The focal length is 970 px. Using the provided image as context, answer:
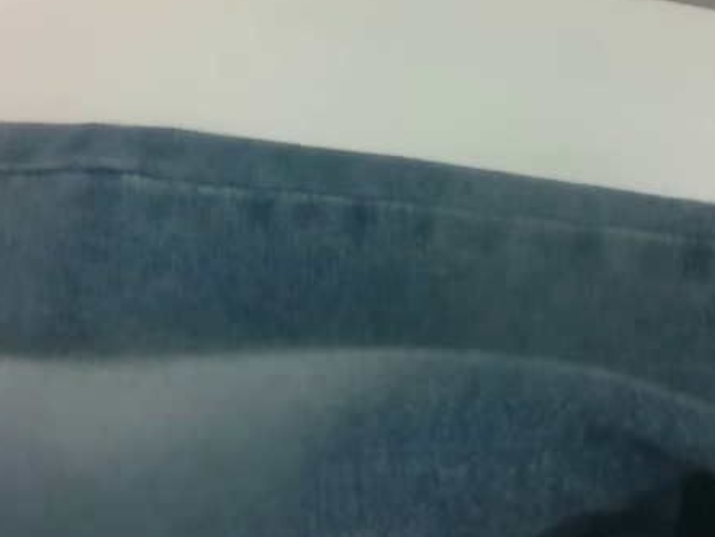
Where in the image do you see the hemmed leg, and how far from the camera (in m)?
(371, 291), 0.317 m

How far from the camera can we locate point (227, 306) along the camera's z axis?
12.71 inches

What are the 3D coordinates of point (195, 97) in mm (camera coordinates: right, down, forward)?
(-58, -61, 352)

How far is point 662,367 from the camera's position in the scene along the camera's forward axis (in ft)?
0.945

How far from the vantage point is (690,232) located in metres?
0.306

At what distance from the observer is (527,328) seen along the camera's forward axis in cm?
30.2

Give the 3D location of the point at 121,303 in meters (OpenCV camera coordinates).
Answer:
(-0.078, 0.011, 0.327)

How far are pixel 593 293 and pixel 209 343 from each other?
124 mm

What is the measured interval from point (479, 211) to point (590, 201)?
3.6cm

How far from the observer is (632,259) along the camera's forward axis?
12.06 inches

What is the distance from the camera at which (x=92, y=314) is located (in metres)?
0.327

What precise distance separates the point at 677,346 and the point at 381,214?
104 mm

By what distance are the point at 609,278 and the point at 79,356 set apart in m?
0.172

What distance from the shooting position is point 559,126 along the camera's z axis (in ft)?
1.072

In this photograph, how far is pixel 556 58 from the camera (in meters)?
0.330
